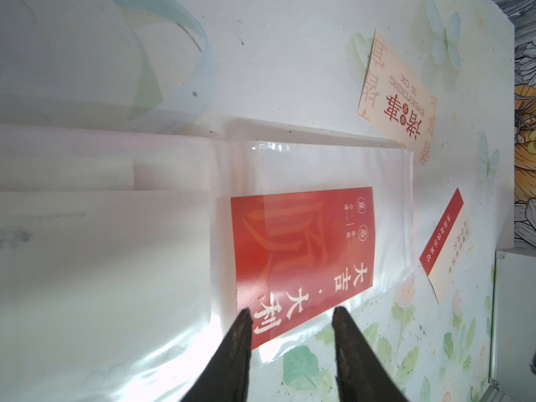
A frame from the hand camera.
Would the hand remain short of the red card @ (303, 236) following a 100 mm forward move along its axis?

no

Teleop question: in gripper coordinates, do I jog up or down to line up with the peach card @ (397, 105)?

up

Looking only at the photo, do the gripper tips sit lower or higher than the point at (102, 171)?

lower

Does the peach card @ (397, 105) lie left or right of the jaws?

right

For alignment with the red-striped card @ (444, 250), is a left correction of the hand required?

no

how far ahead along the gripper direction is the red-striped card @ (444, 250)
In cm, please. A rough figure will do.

20

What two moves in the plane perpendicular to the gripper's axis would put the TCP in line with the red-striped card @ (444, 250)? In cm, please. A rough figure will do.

right: 22, down: 13

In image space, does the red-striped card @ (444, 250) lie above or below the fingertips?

above

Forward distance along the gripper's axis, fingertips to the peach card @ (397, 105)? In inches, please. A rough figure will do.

8

